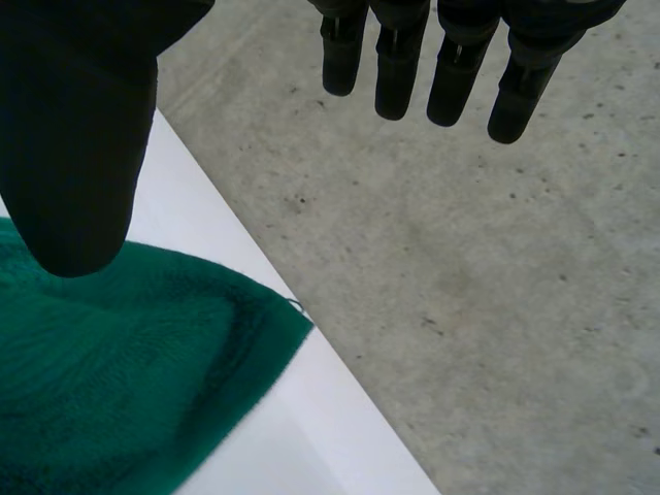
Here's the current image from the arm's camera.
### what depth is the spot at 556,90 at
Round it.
42 centimeters.

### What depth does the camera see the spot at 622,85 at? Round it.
40 centimeters.

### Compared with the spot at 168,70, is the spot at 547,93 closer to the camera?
Yes.

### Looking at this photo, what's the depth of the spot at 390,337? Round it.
46 centimeters.

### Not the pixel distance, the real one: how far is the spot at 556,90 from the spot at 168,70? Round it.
46 centimeters.

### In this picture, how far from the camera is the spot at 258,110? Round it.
50 centimeters.

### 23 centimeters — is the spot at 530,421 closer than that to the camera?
No.

